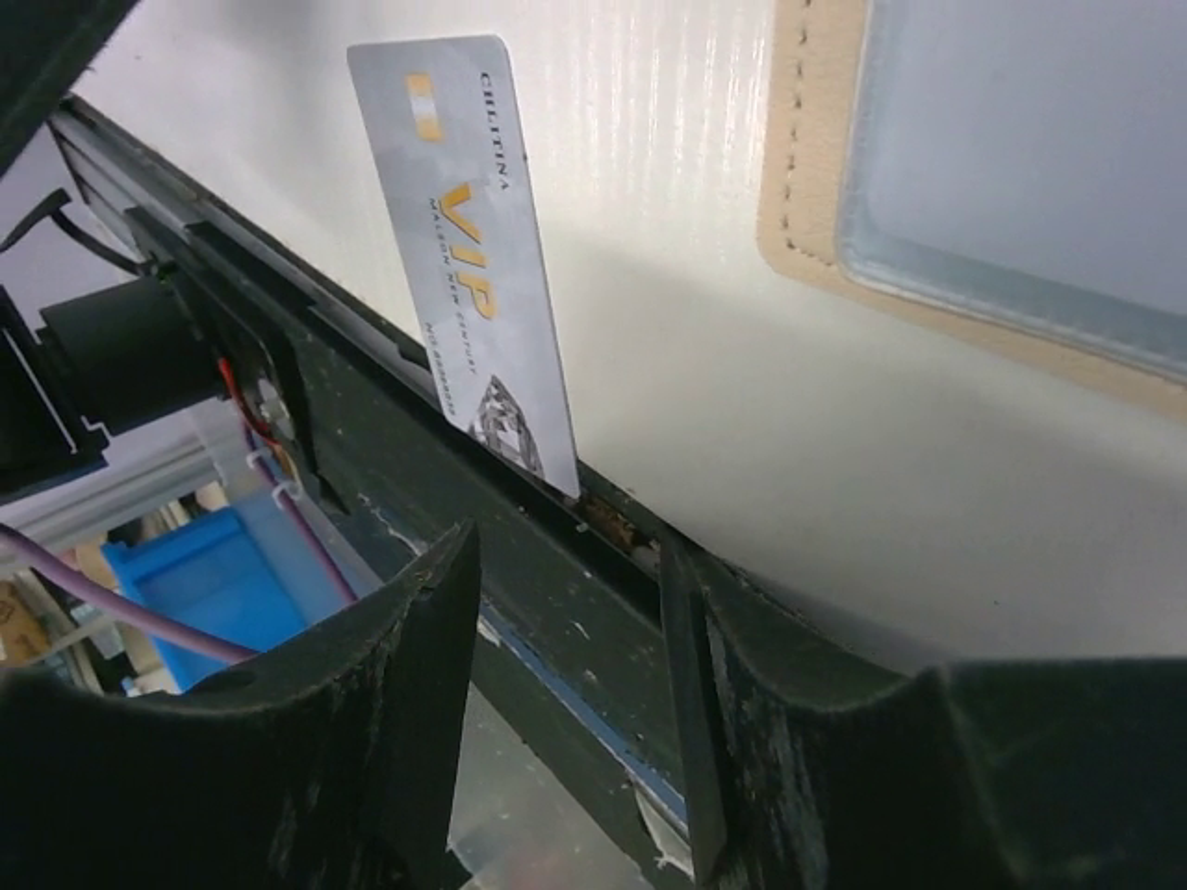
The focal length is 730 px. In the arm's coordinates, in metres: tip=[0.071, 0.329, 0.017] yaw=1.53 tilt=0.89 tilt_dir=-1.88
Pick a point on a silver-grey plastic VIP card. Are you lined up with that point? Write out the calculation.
Silver-grey plastic VIP card: at (434, 97)
Going straight down, the gripper lands at: (618, 514)
Offset right in the picture ≈ -0.040 m
Offset up in the picture ≈ 0.077 m
Picture right, in the arm's axes = (cos(yaw), sin(yaw)) = (cos(1.53), sin(1.53)) = (0.041, 0.999)
Picture up, in the arm's axes = (-sin(yaw), cos(yaw)) = (-0.999, 0.041)
Move = offset right × picture right + offset up × picture up = -0.040 × (0.041, 0.999) + 0.077 × (-0.999, 0.041) = (-0.079, -0.037) m
Goal = tip + move = (0.071, 0.329) + (-0.079, -0.037) = (-0.008, 0.292) m
Length of the move = √((-0.079)² + (-0.037)²) = 0.087 m
Lined up (within 0.02 m)? 0.087 ≥ 0.02, so no
